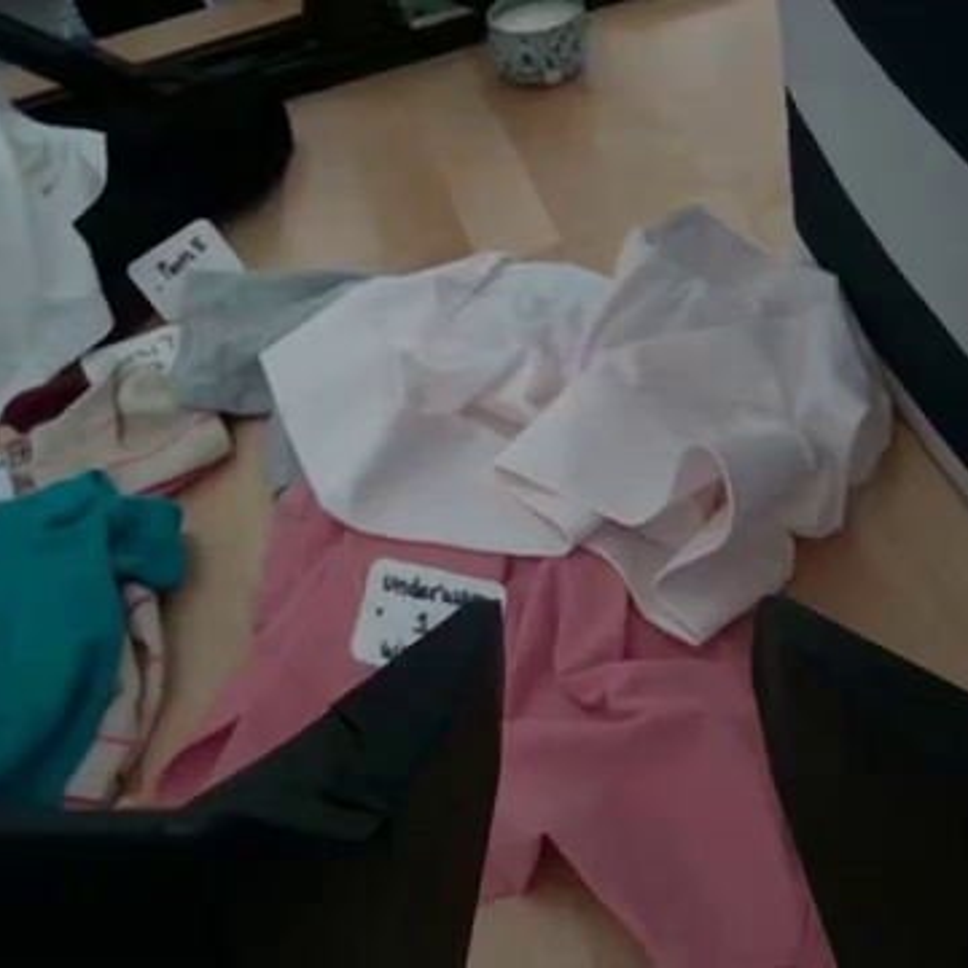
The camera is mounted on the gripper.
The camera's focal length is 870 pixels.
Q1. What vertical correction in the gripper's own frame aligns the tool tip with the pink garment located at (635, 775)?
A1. down: 0.099 m

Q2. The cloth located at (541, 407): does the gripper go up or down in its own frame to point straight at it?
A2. down

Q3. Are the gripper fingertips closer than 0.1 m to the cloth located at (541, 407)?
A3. no

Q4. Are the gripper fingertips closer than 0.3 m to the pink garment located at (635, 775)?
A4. yes

